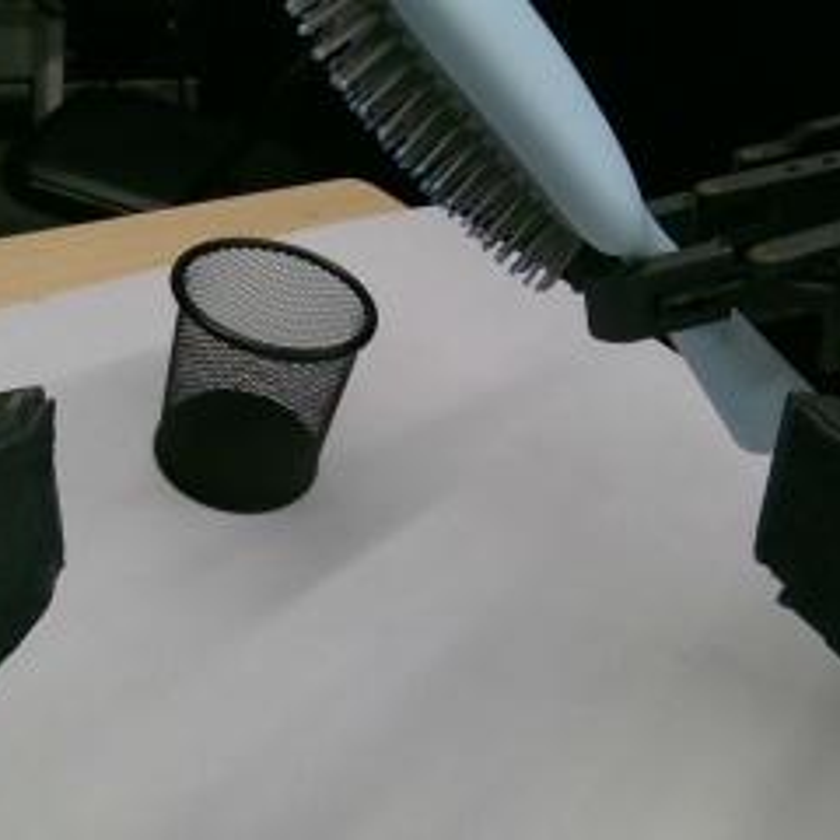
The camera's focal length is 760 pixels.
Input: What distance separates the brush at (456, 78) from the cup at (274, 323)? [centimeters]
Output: Straight line: 22.8 cm.
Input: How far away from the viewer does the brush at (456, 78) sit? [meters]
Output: About 0.163 m from the camera.
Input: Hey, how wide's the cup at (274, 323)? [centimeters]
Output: Probably around 7.5 cm.
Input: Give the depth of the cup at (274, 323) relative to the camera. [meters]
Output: Roughly 0.381 m from the viewpoint.
